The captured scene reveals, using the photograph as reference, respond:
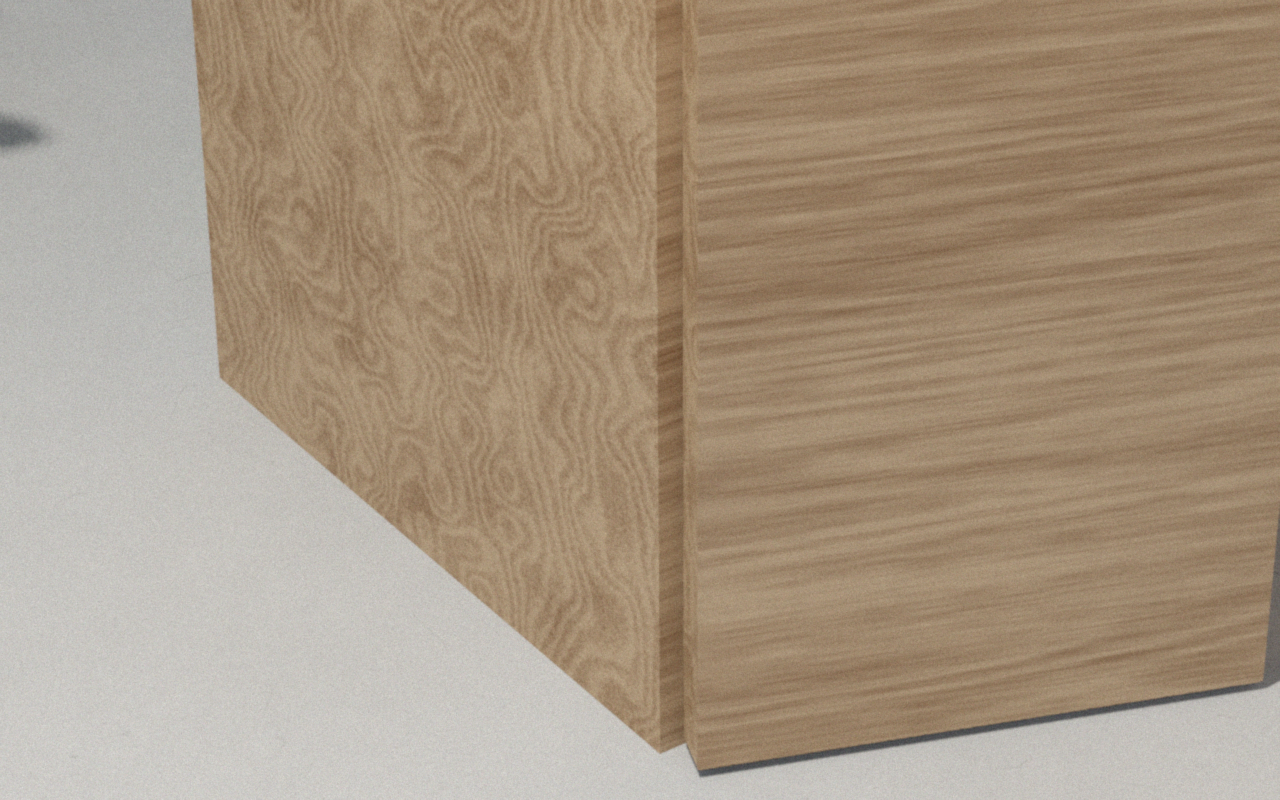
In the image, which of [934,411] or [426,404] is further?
[426,404]

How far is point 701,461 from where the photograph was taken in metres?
0.91

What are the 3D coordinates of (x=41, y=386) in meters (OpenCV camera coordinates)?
(-0.172, -0.004, 1.121)

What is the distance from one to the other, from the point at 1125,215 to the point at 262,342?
0.29 meters

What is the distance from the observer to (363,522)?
1.06m

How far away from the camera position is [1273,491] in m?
0.96

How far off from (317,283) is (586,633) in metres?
0.14

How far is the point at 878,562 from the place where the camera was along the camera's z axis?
93.9cm

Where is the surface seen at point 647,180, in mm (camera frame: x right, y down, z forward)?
(2, -50, 887)

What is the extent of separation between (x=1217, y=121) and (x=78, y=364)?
14.99 inches

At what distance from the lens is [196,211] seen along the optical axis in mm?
1209

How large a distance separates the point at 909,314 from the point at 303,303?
220 mm

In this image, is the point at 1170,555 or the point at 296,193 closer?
the point at 1170,555

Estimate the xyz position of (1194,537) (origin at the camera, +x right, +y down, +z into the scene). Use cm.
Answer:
(13.7, 3.4, 95.9)

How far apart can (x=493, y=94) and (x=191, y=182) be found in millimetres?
308

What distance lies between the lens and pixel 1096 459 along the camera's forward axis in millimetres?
940

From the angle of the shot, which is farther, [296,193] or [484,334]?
[296,193]

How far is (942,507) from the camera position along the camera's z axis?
3.070ft

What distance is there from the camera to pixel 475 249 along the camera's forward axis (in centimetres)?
96.8

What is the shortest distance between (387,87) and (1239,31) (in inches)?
8.69

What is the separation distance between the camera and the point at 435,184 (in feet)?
3.20
